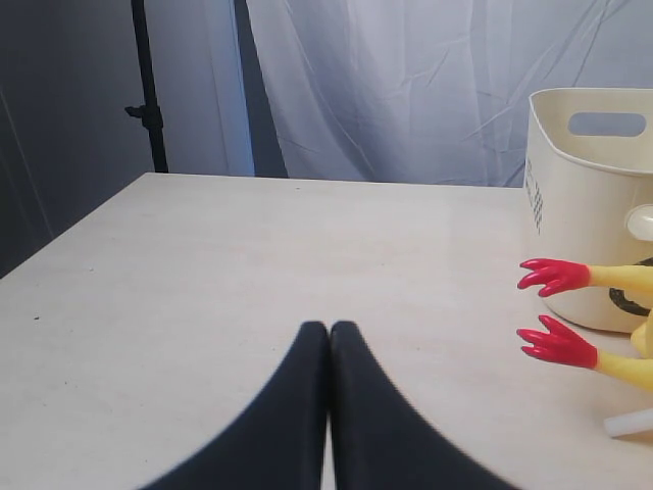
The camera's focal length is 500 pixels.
Identify whichever of the spot at pixel <168, 211> and the spot at pixel <318, 116> lies farther from the camera.
spot at pixel <318, 116>

Verify: the spot at pixel <219, 448> has smaller depth from the camera than the spot at pixel <561, 102>.
yes

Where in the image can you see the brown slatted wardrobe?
not in view

Find a dark stand and give the pixel.
<148, 92>

